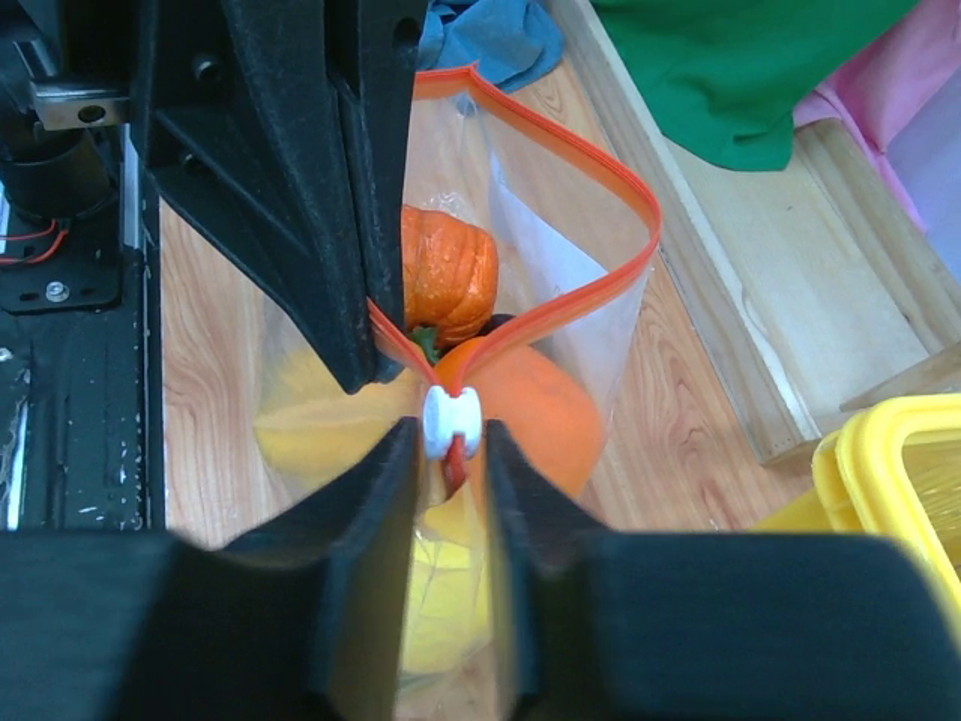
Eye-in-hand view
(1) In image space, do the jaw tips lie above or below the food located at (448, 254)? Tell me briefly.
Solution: In the 2D image, the jaw tips are below the food located at (448, 254).
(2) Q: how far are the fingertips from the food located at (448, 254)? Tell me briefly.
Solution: 5.2 inches from the fingertips.
